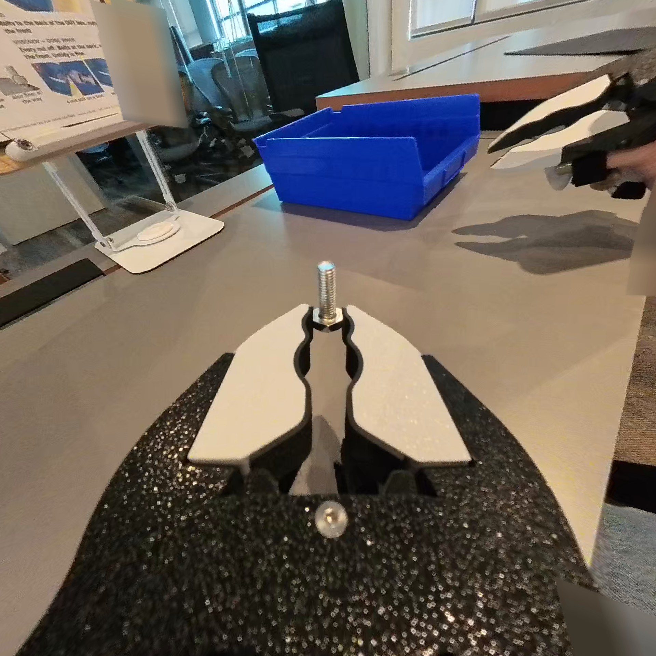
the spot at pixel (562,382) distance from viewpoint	19.1 centimeters
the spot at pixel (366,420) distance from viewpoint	7.3 centimeters
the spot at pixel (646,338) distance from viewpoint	93.6 centimeters
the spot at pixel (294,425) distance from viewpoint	7.1 centimeters
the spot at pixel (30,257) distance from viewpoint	239.9 centimeters
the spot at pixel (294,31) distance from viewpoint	119.4 centimeters
